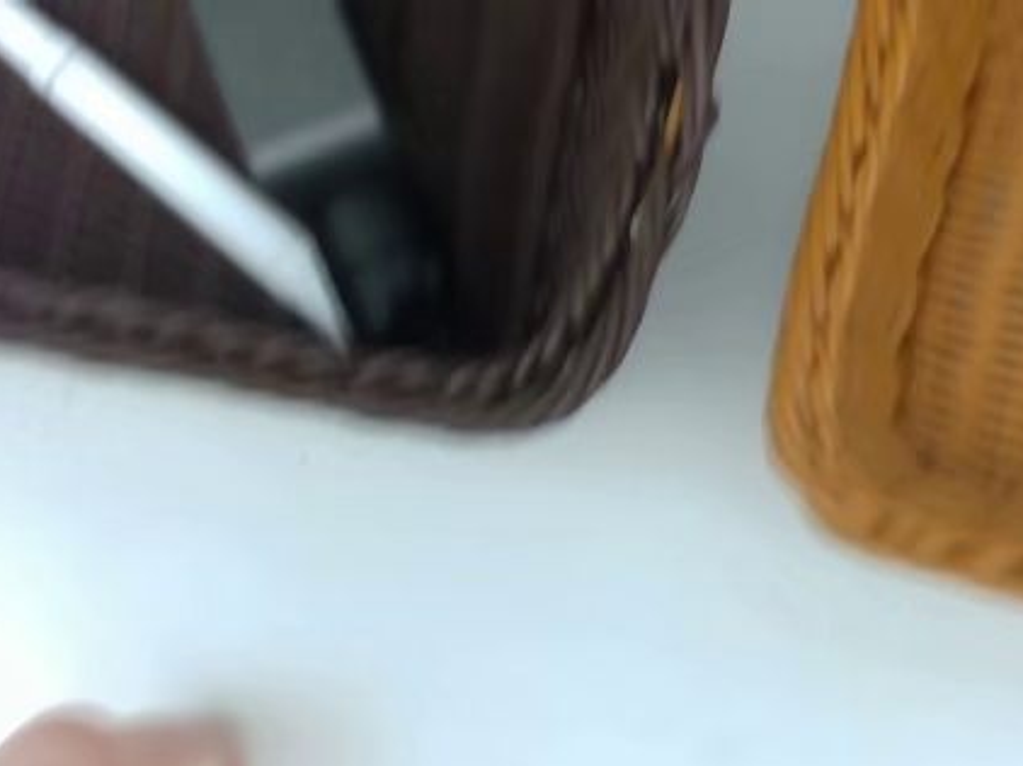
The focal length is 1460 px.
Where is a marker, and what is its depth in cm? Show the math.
Pixel: (161, 156)
Opposite edges: (142, 186), (189, 131)
Apparent span = √((189 - 142)² + (186 - 131)²) = 72 px
Actual span ≈ 2.0 cm
Distance = focal length × actual span / apparent span = 1460 × 2.0 / 72 = 40.6 cm
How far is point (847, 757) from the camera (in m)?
0.382
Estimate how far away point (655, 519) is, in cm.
39.2
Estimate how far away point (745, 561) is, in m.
0.390
